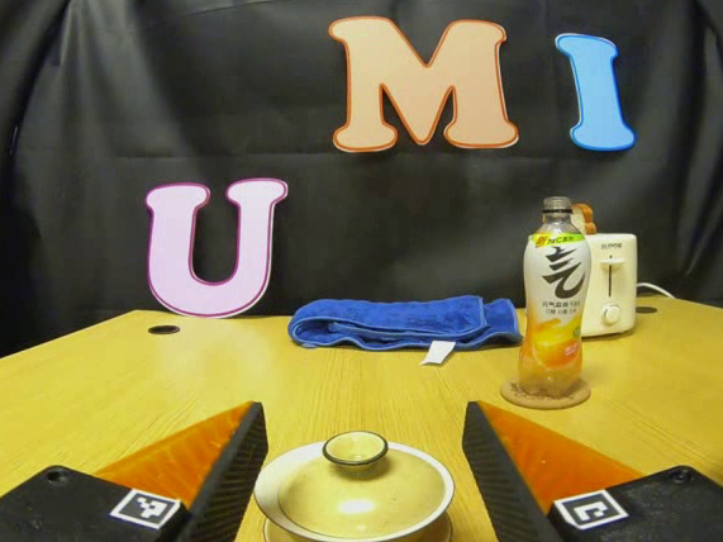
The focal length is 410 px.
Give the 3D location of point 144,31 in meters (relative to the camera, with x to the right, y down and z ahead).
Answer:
(-0.528, -0.634, 0.704)

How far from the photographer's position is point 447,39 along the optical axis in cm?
66.0

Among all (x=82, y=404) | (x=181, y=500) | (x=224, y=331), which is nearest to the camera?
(x=181, y=500)

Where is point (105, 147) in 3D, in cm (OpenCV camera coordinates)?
(-57.4, -29.7, 73.3)

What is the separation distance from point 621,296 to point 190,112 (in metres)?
0.887

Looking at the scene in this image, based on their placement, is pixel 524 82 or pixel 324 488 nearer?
pixel 324 488

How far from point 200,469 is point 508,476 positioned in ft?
0.292

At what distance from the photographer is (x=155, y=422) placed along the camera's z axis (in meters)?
0.301

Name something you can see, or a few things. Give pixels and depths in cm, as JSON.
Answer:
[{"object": "lidded teacup", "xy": [353, 504], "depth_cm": 13.1}]

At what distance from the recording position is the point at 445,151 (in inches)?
28.31

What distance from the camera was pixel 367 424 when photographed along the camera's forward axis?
1.070ft

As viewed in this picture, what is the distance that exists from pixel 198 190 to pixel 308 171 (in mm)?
240

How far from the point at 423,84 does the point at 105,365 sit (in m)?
0.736

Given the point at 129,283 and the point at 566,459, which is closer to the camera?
the point at 566,459

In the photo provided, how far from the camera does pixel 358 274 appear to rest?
2.599ft

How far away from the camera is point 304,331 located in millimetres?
583

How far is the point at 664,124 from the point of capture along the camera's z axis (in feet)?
2.218

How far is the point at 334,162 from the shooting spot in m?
0.740
